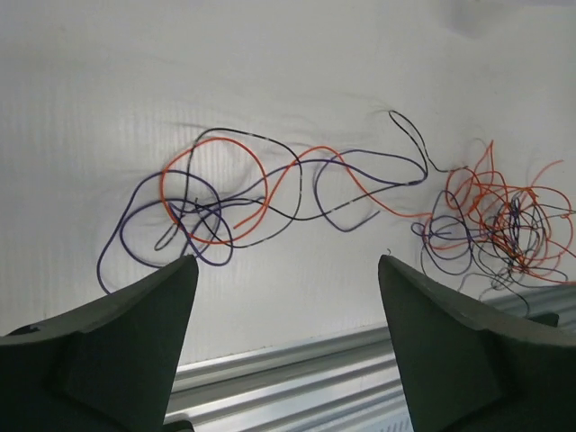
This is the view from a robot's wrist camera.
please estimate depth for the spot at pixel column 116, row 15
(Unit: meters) approximately 0.210 m
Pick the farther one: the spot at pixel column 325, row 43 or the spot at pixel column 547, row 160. the spot at pixel column 547, row 160
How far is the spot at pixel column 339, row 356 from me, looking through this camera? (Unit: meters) approximately 0.367 m
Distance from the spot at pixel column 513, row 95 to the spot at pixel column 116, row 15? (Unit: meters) approximately 0.421 m
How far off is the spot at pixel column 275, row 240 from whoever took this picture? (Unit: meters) approximately 0.295 m
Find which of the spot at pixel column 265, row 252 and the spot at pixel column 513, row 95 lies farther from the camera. the spot at pixel column 513, row 95
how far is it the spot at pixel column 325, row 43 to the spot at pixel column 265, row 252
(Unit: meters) approximately 0.177 m
